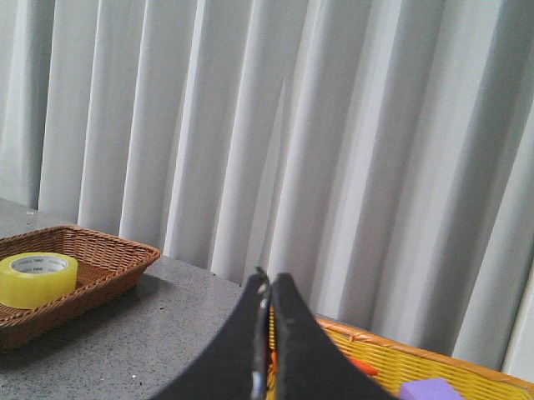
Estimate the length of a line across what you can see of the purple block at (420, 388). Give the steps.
Physical size ≈ 6.3 cm
Edges: (400, 388), (453, 388)
Size in pixels = 453 - 400 = 53 px
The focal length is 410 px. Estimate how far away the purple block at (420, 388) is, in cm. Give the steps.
Distance = focal length · physical size / size in pixels = 410 · 6.3 / 53 = 48.7 cm
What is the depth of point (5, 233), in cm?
89.6
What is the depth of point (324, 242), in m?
0.826
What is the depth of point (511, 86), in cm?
67.3
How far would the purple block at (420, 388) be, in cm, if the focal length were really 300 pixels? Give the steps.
Distance = focal length · physical size / size in pixels = 300 · 6.3 / 53 = 35.7 cm
